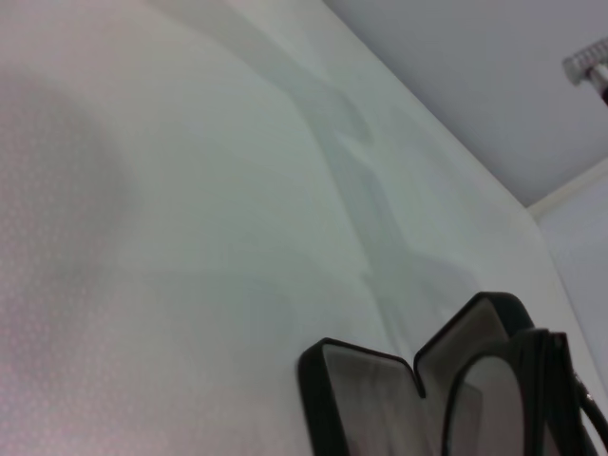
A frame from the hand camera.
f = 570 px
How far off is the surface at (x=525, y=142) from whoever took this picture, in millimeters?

512 mm.

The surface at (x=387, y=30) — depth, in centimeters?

Depth: 44.3 cm.

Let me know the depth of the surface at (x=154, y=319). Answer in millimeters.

It's roughly 157 mm from the lens.

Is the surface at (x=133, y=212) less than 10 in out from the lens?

Yes.

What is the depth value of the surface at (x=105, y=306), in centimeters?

Looks like 14.8 cm.

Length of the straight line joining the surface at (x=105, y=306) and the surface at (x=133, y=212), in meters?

Somewhere around 0.034 m.

